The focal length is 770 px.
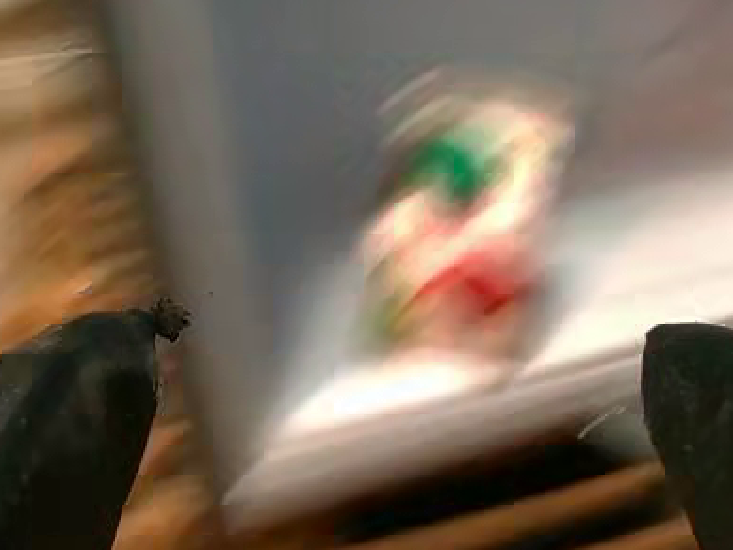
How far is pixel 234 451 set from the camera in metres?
0.29

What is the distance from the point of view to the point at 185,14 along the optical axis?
0.21m

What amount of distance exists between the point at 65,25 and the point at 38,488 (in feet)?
0.52

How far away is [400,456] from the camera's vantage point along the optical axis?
317 mm

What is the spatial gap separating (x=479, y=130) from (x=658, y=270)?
13.8cm

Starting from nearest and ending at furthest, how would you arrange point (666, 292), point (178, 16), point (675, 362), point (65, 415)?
point (65, 415) → point (675, 362) → point (178, 16) → point (666, 292)

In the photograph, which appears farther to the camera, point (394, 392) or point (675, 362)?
point (394, 392)

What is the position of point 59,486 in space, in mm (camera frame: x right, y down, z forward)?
(-28, 20, 70)

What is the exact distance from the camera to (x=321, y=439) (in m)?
0.31

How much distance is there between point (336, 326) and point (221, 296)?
95 mm

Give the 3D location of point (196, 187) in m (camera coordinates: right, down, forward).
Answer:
(-0.052, -0.027, 0.233)

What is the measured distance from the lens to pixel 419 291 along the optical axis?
0.32m

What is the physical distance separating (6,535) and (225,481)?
0.811 ft

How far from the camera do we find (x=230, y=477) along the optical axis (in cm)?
29.9

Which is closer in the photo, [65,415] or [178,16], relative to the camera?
[65,415]

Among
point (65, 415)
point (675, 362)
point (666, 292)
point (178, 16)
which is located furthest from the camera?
point (666, 292)

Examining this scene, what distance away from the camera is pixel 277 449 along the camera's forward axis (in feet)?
0.99

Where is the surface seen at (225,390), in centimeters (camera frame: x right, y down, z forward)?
(-5.2, 4.3, 28.0)

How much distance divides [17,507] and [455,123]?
252 millimetres

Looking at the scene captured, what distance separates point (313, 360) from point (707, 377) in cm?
25.0

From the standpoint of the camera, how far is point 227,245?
9.96 inches

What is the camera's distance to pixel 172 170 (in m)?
0.23

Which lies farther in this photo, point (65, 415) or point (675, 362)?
point (675, 362)
